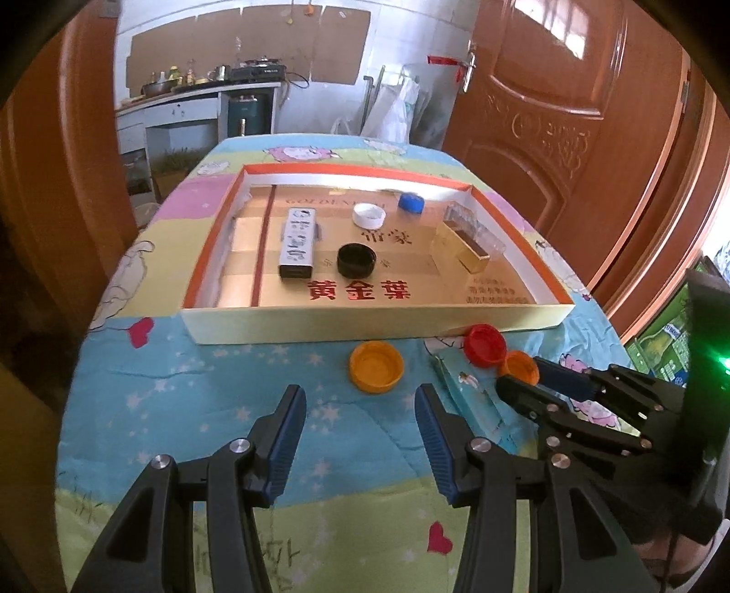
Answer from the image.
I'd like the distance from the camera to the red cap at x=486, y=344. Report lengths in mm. 179 mm
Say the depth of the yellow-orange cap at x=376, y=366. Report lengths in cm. 15.7 cm
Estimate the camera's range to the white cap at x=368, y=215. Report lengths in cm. 24.6 cm
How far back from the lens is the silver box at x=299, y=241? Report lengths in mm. 207 mm
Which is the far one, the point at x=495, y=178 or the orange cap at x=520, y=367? The point at x=495, y=178
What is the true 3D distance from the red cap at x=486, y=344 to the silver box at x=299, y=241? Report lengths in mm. 157 mm
